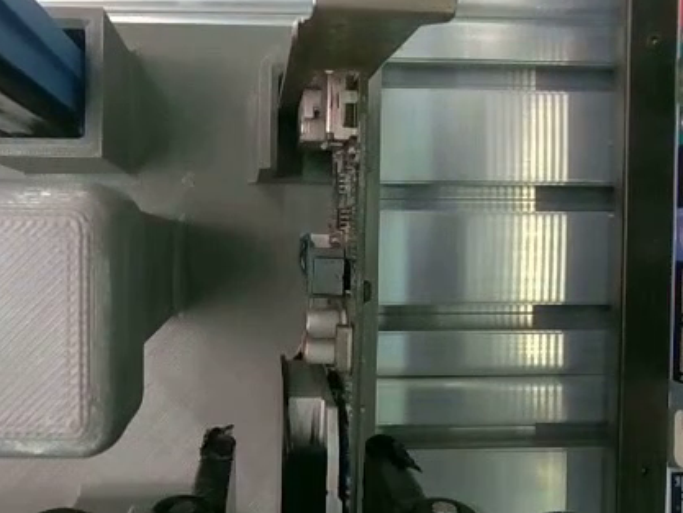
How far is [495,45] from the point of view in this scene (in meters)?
0.22

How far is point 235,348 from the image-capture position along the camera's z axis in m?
0.20

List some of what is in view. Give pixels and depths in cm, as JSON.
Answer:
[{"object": "edge-standing gpu", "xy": [326, 286], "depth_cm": 13.6}]

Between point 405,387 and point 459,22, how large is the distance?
122 millimetres

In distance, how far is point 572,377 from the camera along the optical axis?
0.23m

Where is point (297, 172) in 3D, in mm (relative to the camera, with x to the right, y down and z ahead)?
(-14, -25, 196)

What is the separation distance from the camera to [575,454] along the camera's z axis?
0.740 feet

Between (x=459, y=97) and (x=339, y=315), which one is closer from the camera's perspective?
(x=339, y=315)

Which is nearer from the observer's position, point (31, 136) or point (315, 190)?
point (31, 136)

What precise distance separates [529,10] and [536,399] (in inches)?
5.08

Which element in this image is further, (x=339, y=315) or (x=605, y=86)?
(x=605, y=86)

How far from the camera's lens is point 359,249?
5.09 inches

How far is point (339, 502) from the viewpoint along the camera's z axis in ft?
0.43

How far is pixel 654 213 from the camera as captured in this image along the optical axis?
0.683 ft

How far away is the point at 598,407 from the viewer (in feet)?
0.74

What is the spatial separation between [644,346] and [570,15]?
0.360ft

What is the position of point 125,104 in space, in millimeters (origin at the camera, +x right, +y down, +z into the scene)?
(-62, -44, 179)

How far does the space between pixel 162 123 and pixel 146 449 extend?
0.340ft
